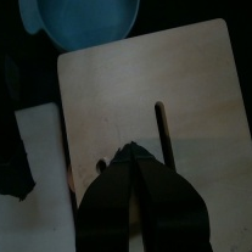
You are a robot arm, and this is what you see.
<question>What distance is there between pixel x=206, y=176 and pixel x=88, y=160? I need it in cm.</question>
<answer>9.0</answer>
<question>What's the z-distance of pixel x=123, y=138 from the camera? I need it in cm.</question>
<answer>14.1</answer>
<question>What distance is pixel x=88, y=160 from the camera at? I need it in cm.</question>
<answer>13.7</answer>
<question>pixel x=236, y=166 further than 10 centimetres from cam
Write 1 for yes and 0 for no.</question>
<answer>1</answer>
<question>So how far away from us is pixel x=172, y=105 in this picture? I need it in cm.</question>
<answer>14.8</answer>
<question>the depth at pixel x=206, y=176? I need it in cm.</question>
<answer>14.6</answer>
